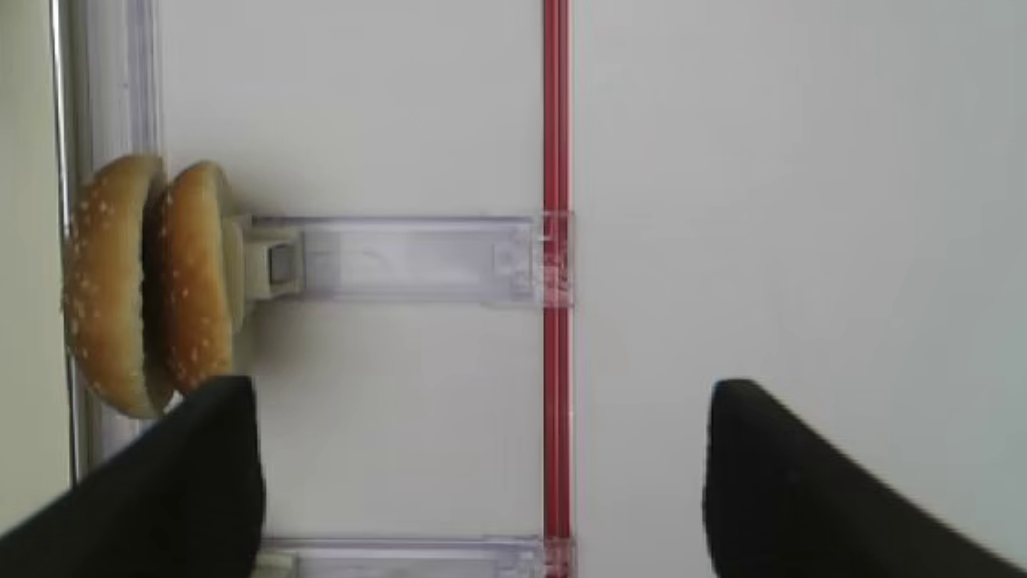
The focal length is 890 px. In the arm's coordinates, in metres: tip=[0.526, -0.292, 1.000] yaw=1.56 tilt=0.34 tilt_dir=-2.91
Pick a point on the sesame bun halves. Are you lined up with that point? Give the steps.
Sesame bun halves: pixel (196, 270)
Where the gripper would land: (528, 258)
Error right in the picture ≈ -0.101 m
Error up in the picture ≈ 0.004 m
Picture right, in the arm's axes = (cos(yaw), sin(yaw)) = (cos(1.56), sin(1.56)) = (0.011, 1.000)
Picture up, in the arm's axes = (-sin(yaw), cos(yaw)) = (-1.000, 0.011)
Move = error right × picture right + error up × picture up = -0.101 × (0.011, 1.000) + 0.004 × (-1.000, 0.011) = (-0.005, -0.101) m
Target = tip + move = (0.526, -0.292) + (-0.005, -0.101) = (0.521, -0.393) m
Distance to move = √((-0.005)² + (-0.101)²) = 0.101 m
Lined up (within 0.02 m)? 0.101 ≥ 0.02, so no
